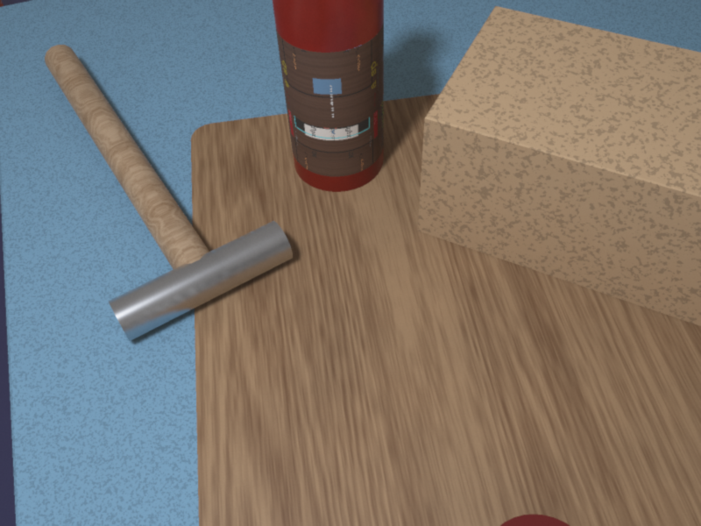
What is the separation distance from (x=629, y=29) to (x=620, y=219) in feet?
0.96

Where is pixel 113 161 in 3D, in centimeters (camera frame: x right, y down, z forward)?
(-16.3, -7.0, 48.5)

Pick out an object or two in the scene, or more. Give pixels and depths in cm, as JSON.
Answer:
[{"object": "hammer", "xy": [161, 216], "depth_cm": 44.6}]

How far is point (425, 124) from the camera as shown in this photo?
392 mm

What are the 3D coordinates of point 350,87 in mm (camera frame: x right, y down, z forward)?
(0, -105, 421)

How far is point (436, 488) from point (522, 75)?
0.23m

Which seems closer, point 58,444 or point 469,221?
point 58,444

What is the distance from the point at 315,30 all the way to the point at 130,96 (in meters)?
0.23

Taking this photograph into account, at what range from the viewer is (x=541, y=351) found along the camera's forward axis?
15.94 inches

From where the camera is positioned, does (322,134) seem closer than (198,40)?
Yes

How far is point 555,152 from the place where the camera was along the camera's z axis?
0.37m

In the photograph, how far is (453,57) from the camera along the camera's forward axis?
58.0 cm

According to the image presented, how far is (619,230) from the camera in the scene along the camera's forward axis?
38.5 centimetres

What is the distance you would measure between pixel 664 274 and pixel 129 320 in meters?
0.30

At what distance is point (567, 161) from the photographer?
366 mm

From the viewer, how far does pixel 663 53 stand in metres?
0.42

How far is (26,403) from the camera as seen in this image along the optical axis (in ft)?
1.30

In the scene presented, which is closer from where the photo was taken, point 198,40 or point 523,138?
point 523,138
